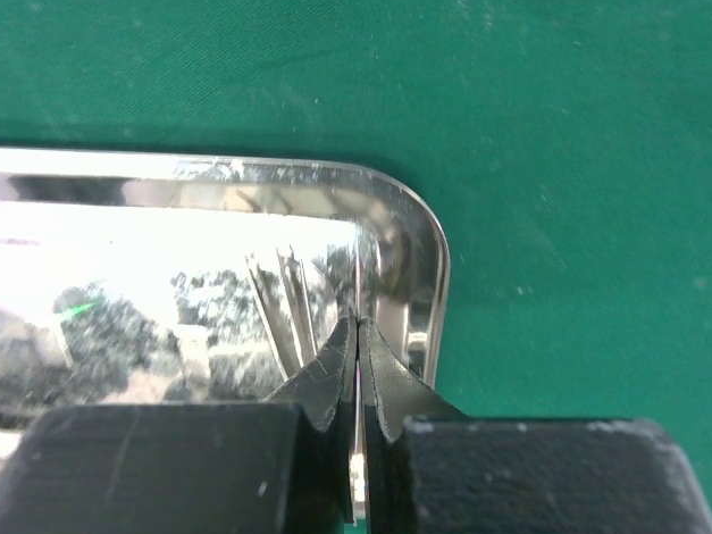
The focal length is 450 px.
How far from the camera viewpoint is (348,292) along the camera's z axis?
15.8 centimetres

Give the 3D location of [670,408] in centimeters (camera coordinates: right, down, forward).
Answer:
(12.6, 5.7, 17.4)

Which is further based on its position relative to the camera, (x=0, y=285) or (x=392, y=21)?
(x=0, y=285)

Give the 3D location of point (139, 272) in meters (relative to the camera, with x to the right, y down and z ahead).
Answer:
(-0.079, 0.002, 0.163)

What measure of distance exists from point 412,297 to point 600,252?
64mm

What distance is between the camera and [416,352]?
0.165 meters

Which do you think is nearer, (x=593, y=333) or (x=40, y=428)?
(x=40, y=428)

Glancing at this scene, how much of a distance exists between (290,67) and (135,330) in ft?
0.381

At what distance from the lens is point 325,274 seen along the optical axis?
0.156 m

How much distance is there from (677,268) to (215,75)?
159 millimetres

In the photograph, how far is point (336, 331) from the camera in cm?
13.0

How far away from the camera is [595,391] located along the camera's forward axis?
0.568 ft

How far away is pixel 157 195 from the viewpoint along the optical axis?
0.148m

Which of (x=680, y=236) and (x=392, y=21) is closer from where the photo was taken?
(x=392, y=21)

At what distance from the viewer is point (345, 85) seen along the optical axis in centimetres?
12.9

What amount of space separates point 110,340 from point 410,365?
4.71 inches

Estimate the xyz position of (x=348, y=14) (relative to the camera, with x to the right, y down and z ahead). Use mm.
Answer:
(-2, -68, 120)

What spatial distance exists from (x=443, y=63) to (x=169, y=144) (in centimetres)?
8.7

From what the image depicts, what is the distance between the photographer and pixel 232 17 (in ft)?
0.405

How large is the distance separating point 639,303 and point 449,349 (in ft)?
0.224

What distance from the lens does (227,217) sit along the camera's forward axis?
0.150m

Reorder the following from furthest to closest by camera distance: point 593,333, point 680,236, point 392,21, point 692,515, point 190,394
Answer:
point 190,394, point 593,333, point 680,236, point 392,21, point 692,515

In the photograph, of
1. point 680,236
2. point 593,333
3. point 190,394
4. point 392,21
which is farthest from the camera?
point 190,394
